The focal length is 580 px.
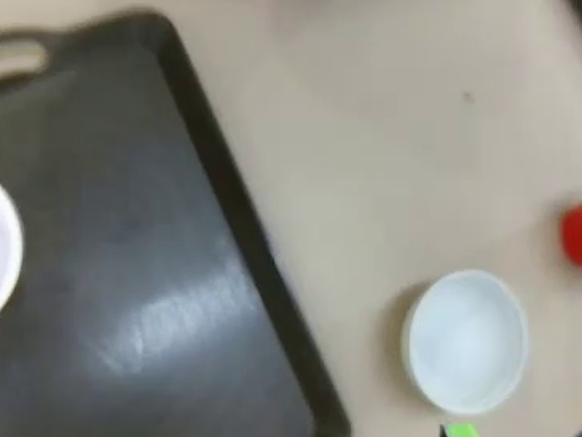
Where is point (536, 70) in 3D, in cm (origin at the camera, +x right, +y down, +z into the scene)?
(29.9, -17.8, 64.5)

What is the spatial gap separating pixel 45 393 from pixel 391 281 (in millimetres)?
307

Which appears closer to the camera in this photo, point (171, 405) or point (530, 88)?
point (171, 405)

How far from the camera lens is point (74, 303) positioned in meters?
0.389

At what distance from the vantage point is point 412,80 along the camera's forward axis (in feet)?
1.835

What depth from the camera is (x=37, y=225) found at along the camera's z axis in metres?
0.385

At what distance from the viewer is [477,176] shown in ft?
1.904

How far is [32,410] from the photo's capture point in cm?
36.5

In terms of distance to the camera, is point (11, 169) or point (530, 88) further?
point (530, 88)

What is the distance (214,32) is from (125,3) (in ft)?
0.259

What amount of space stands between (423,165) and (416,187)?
0.025m

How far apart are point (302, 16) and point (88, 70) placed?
20.4 cm

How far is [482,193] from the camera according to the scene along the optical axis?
57.9 centimetres

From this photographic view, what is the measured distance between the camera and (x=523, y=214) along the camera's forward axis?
60.5 centimetres

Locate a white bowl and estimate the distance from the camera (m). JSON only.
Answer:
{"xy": [467, 342], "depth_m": 0.514}

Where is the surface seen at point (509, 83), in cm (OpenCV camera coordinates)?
(25.4, -15.6, 62.8)

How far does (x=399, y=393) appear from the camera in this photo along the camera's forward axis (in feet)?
1.641
